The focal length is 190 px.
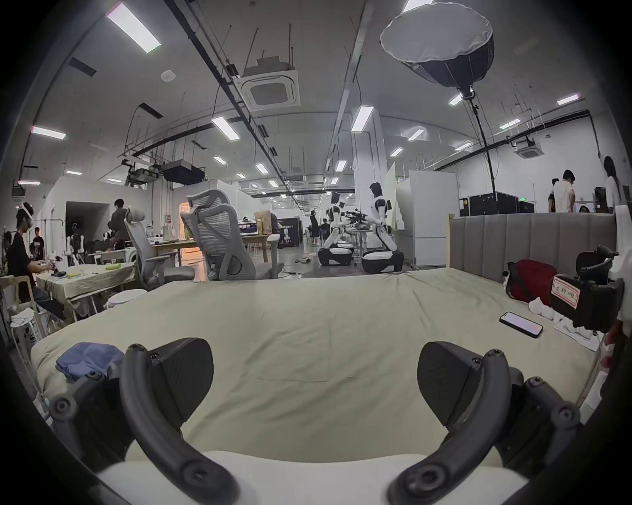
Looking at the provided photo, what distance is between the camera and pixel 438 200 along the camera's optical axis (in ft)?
8.900

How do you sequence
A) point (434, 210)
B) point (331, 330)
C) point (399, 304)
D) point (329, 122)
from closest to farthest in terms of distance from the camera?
point (331, 330)
point (399, 304)
point (434, 210)
point (329, 122)

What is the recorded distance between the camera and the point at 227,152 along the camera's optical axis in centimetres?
614.6

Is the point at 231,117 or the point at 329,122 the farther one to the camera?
the point at 329,122

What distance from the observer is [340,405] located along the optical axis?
236 millimetres

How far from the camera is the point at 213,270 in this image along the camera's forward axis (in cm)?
108.6

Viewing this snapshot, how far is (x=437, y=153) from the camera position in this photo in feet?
19.797

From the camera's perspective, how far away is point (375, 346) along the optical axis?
40.0 cm

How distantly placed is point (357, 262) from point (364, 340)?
11.026 feet

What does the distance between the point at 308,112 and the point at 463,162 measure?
6154 mm

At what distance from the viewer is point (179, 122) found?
3393mm

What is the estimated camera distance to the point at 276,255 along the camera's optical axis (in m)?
1.332

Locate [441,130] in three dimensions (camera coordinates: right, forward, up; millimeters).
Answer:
(4977, 5316, 4903)

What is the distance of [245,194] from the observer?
7.180m

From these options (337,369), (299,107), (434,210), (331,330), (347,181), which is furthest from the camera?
(347,181)

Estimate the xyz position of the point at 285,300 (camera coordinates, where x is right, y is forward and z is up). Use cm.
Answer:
(-13.0, 75.2, -19.4)

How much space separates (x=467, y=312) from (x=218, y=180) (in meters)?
7.479

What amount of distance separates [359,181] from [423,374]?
625.1 cm

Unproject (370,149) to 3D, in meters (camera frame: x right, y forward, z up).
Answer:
(1.766, 5.429, 3.431)

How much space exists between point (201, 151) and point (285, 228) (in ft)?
15.608

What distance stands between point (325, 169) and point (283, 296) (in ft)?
25.680

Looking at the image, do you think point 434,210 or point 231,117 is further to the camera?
point 231,117

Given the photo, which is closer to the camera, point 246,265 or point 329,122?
point 246,265
